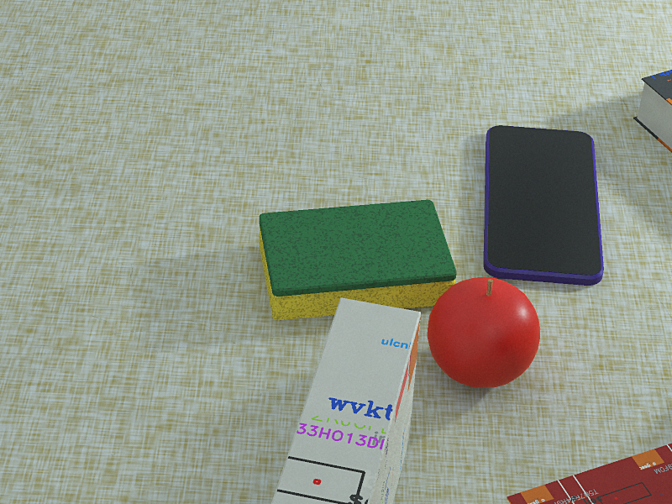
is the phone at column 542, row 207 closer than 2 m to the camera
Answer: yes
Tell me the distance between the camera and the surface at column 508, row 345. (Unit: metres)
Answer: From where the picture was taken, the surface at column 508, row 345 is about 0.736 m away.
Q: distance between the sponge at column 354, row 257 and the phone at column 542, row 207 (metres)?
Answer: The real-world distance between the sponge at column 354, row 257 and the phone at column 542, row 207 is approximately 0.141 m.
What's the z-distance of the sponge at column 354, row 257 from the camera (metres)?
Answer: The sponge at column 354, row 257 appears at a camera distance of 0.812 m.
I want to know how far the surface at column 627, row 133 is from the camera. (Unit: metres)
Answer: In this image, the depth of the surface at column 627, row 133 is roughly 0.955 m.
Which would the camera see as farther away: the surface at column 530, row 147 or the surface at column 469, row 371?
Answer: In this photo, of the surface at column 530, row 147 and the surface at column 469, row 371, the more distant one is the surface at column 530, row 147.
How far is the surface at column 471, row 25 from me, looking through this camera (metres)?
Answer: From the lens, the surface at column 471, row 25 is about 1.053 m away.
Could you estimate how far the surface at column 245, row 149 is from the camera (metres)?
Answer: The estimated depth of the surface at column 245, row 149 from the camera is 0.930 m.
